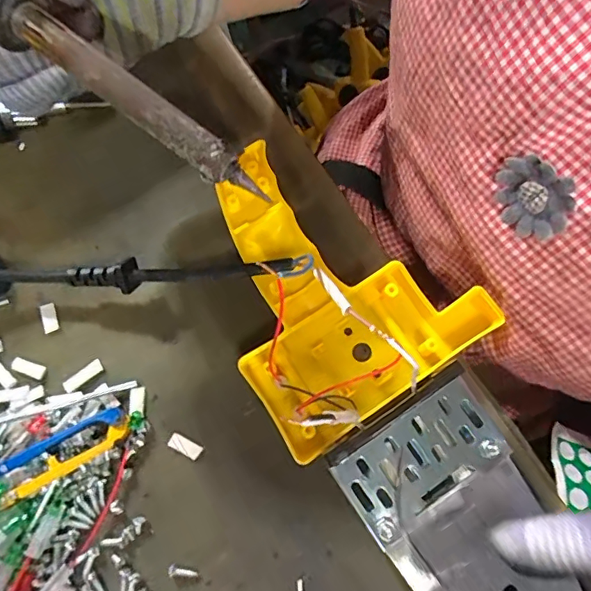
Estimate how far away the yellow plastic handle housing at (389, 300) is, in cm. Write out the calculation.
Opposite edges: (240, 155), (409, 389)
True size ≈ 15.7 cm
Size in pixels = √((409 − 240)² + (389 − 155)²) = 289 px
Focal length ≈ 490 px
Depth = focal length × true size ÷ size in pixels = 490 × 15.7 ÷ 289 = 26.6 cm
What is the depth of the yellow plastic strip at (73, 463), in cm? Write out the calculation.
Opposite edges: (1, 500), (127, 426)
True size ≈ 7.3 cm
Size in pixels = √((127 − 1)² + (500 − 426)²) = 146 px
Depth = focal length × true size ÷ size in pixels = 490 × 7.3 ÷ 146 = 24.5 cm
